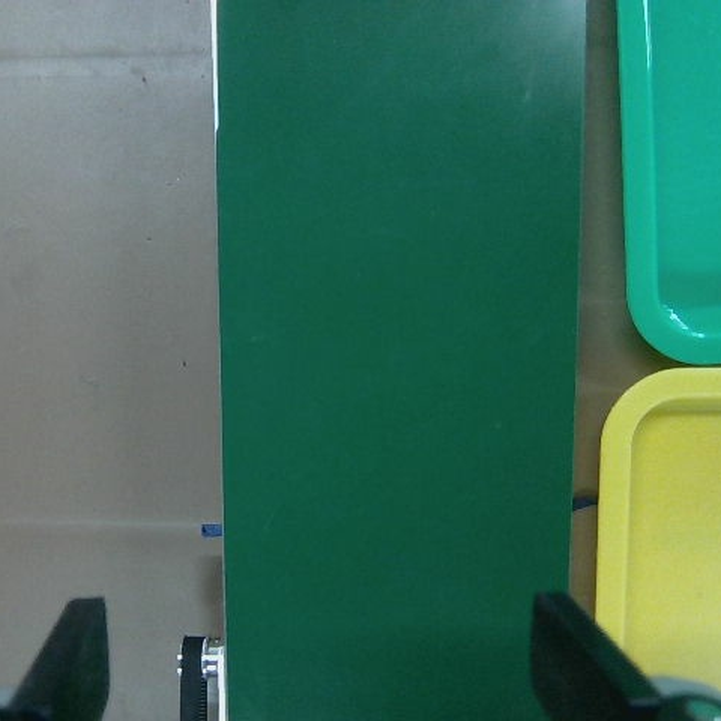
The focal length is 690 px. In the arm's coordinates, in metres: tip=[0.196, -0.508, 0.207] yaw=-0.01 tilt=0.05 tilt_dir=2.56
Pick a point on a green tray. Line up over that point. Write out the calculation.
Green tray: at (679, 45)
Going straight down, the gripper lands at: (309, 475)
Offset right in the image ≈ 0.183 m
Offset up in the image ≈ 0.198 m
Image right, in the arm's axes = (cos(yaw), sin(yaw)) = (cos(-0.01), sin(-0.01)) = (1.000, -0.010)
Image up, in the arm's axes = (-sin(yaw), cos(yaw)) = (0.010, 1.000)
Move = offset right · image right + offset up · image up = 0.183 · (1.000, -0.010) + 0.198 · (0.010, 1.000) = (0.185, 0.196) m
Goal = tip + move = (0.196, -0.508) + (0.185, 0.196) = (0.381, -0.312) m
Length of the move = √(0.185² + 0.196²) = 0.270 m
Lined up already (within 0.02 m)? 0.270 ≥ 0.02, so no
